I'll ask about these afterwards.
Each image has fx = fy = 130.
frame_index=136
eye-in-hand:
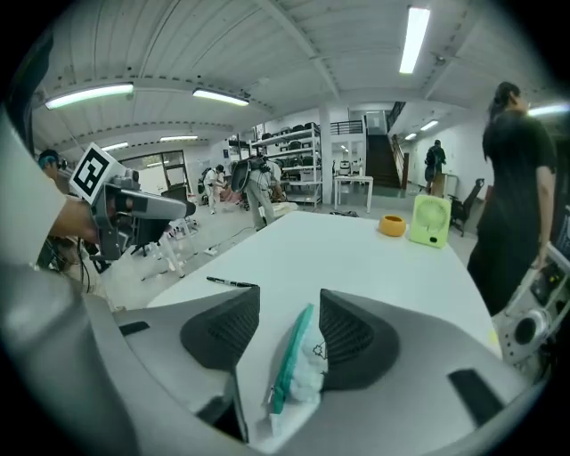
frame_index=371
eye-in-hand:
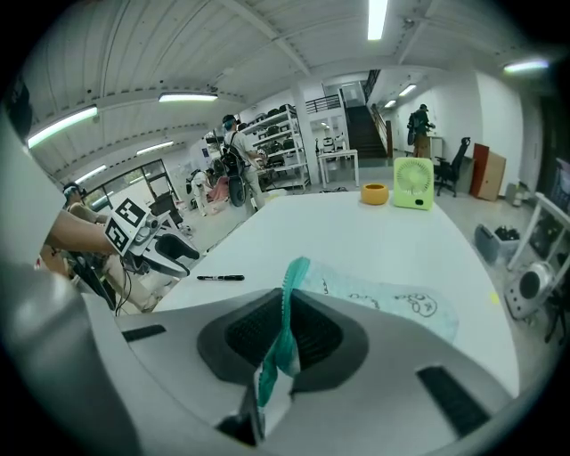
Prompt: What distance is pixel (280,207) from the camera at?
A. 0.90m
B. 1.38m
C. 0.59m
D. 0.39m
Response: C

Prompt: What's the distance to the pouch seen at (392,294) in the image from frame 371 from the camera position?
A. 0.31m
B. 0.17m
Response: B

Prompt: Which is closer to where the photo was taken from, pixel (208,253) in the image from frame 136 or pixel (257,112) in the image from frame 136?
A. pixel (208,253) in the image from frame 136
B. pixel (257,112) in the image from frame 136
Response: A

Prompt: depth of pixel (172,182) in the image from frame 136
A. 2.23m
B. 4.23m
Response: B

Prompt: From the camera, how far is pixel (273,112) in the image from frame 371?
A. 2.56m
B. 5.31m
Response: A

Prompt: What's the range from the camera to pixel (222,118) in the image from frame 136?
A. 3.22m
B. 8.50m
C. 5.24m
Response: A

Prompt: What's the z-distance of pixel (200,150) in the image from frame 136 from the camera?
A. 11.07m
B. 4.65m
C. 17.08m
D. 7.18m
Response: B

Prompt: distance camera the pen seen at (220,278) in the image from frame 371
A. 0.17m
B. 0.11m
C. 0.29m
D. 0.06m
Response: C

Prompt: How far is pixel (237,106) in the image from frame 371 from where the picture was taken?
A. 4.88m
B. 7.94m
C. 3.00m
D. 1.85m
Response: C

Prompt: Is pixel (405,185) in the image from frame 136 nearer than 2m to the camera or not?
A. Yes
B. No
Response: B

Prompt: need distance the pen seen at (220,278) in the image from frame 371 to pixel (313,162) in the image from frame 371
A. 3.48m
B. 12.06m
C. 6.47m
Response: A

